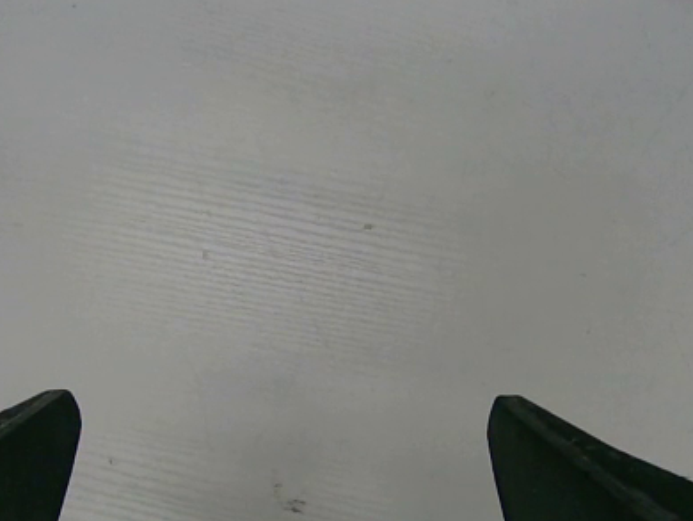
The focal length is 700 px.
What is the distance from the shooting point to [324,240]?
12.30 inches

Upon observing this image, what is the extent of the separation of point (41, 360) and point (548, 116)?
25.3 cm

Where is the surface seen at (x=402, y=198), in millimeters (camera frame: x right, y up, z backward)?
(25, 27, -319)

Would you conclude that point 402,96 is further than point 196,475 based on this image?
Yes

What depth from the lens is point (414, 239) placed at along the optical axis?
31.7cm

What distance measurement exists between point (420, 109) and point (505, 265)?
0.081 meters

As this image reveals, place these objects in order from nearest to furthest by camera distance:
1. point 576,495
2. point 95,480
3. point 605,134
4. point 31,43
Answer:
point 576,495 < point 95,480 < point 31,43 < point 605,134

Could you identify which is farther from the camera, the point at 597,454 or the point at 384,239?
the point at 384,239

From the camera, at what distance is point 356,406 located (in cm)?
30.5

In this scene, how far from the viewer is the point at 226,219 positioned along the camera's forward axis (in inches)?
12.15

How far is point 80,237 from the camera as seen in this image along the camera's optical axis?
300 mm

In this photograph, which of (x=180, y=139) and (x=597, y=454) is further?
(x=180, y=139)

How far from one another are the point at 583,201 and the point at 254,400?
0.175 m

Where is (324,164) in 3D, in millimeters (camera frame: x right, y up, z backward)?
(-10, 42, -317)

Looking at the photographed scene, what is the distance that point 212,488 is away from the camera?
0.293 meters

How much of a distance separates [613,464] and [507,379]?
0.218 meters

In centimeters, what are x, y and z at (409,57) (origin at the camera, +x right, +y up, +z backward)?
(2.8, 9.1, -32.7)

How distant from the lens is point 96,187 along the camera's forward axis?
30.4cm

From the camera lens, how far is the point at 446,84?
1.076 ft

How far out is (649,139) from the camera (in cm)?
33.6

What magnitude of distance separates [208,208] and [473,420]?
0.151 metres

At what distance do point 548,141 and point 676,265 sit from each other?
0.083 meters

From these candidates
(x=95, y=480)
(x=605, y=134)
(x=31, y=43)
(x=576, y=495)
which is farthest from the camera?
(x=605, y=134)
